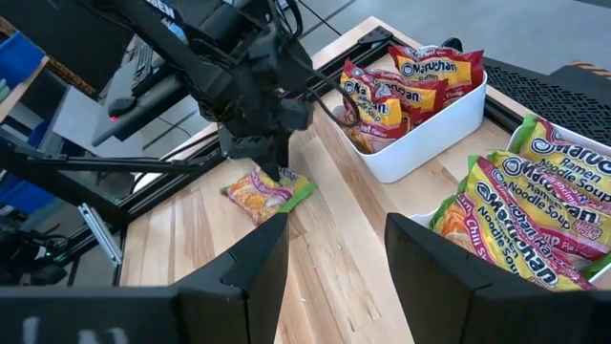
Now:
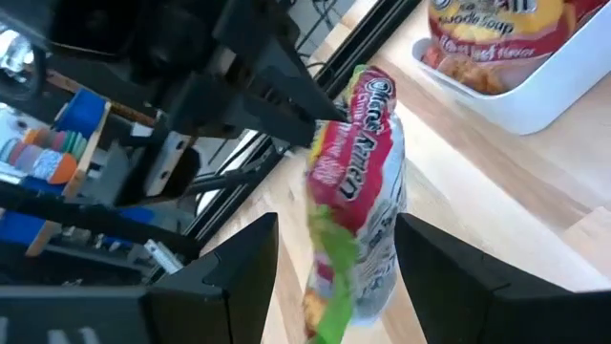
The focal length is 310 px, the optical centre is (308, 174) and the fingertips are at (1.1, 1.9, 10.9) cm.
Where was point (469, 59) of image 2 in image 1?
[358, 128]
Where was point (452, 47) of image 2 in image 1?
[352, 118]
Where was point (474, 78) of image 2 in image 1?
[360, 141]
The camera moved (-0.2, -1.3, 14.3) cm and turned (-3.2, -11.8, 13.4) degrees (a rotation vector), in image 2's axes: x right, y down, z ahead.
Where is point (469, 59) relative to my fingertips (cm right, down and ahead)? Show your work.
Match in image 1: (358, 128)
Lens distortion: small
Without the rotation = (358, 128) rotated by (3.2, 11.8, -13.4) degrees = (412, 88)
Shift in x = 412 - 469 = -57 px
Pixels from centre = 412 - 308 = 104 px
Depth = (focal length * move right - pixels from centre * move ahead) / shift = (310 * (-0.2) - 104 * 14.3) / (-57) = (-62 - 1487.2) / (-57) = -1549.2 / (-57) = 27.2 cm
Right of the camera ~ 14.3 cm
Down from the camera ~ -10.1 cm
Offset = (right, down, depth) - fingertips = (14.3, -10.1, 27.2) - (1.1, 1.9, 10.9) = (13.2, -12.0, 16.3) cm
Would the fingertips close on that exact spot? no
